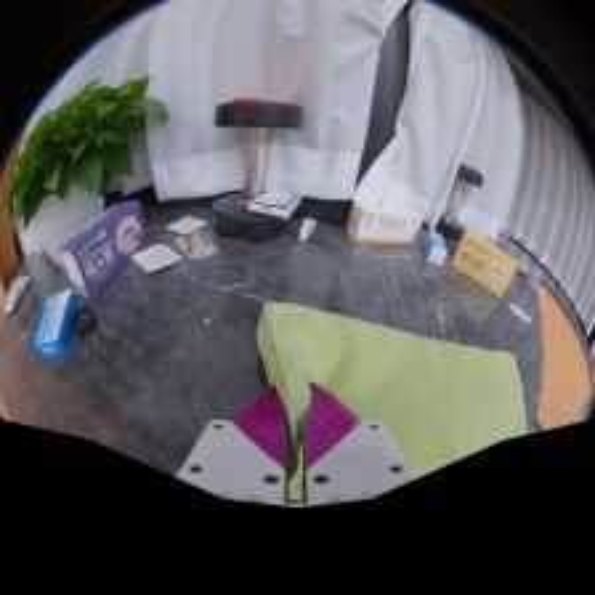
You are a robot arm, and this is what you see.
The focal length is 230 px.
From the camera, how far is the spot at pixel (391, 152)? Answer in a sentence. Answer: I'd estimate 16 in.
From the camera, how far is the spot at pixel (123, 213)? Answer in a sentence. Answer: I'd estimate 11 in.
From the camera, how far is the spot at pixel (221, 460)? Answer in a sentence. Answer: I'd estimate 3 in.
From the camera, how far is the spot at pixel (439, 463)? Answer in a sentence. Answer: I'd estimate 6 in.
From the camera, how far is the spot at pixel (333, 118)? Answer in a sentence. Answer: I'd estimate 14 in.
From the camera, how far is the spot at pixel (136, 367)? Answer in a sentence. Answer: I'd estimate 8 in.
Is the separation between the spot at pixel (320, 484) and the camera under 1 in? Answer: No.
